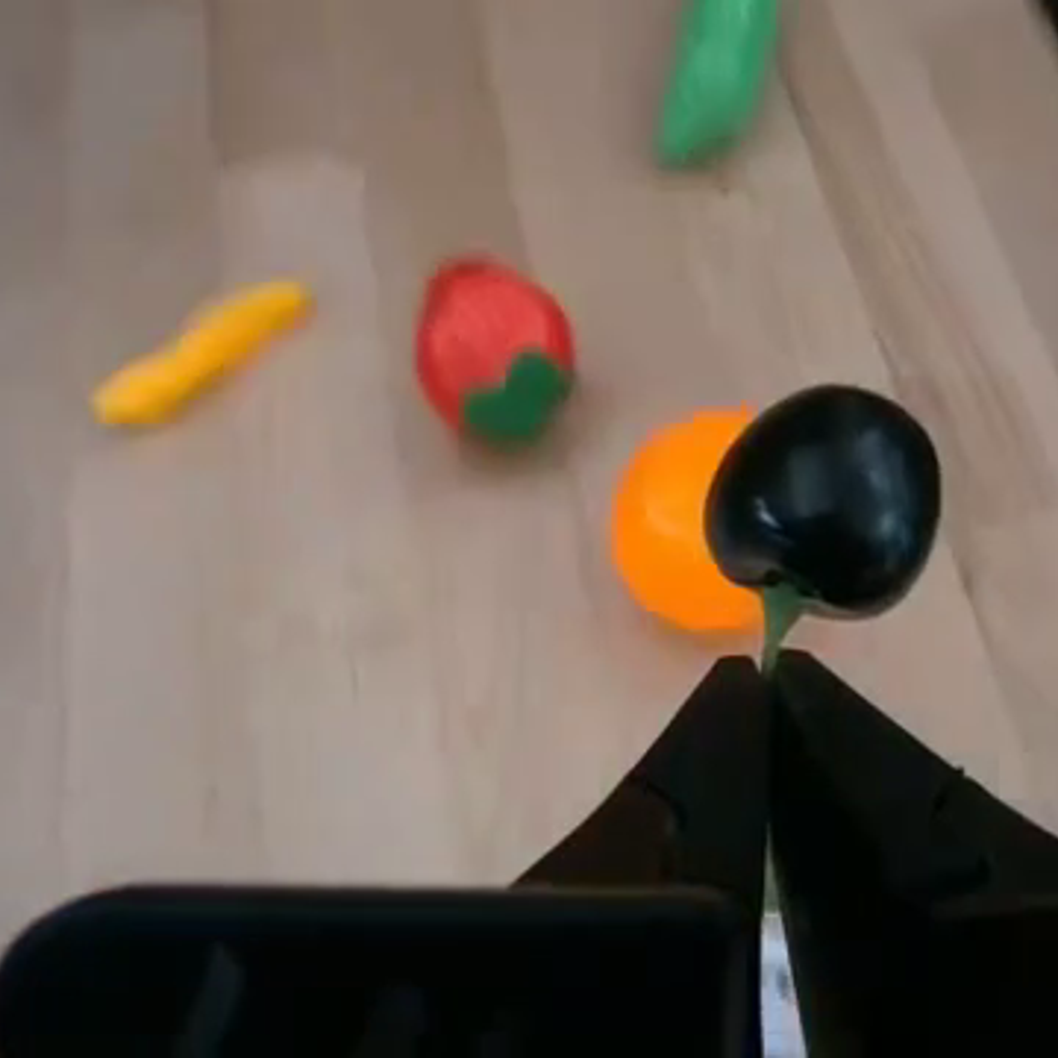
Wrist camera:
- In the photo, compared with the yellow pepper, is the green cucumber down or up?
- Up.
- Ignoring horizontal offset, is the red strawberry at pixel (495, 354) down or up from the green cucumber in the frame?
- Down.
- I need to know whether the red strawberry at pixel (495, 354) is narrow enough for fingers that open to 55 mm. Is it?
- Yes.
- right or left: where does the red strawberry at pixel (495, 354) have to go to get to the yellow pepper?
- Left.
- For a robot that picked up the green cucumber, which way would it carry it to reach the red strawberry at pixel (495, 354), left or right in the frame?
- Left.
